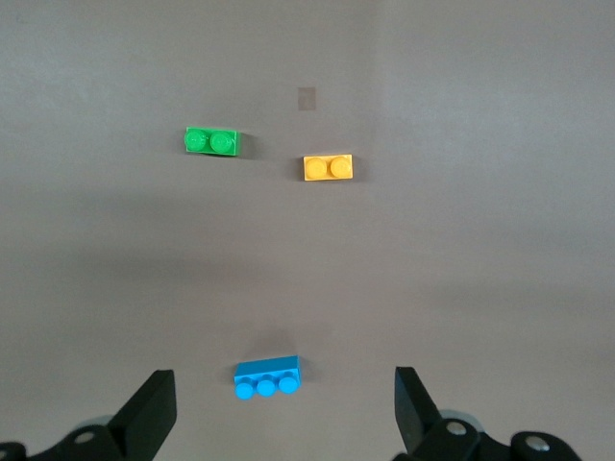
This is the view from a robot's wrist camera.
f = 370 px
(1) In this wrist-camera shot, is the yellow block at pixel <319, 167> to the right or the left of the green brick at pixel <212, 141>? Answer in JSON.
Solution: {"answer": "right"}
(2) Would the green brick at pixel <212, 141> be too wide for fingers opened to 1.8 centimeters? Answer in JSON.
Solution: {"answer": true}
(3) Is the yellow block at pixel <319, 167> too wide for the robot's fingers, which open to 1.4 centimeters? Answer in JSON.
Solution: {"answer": true}
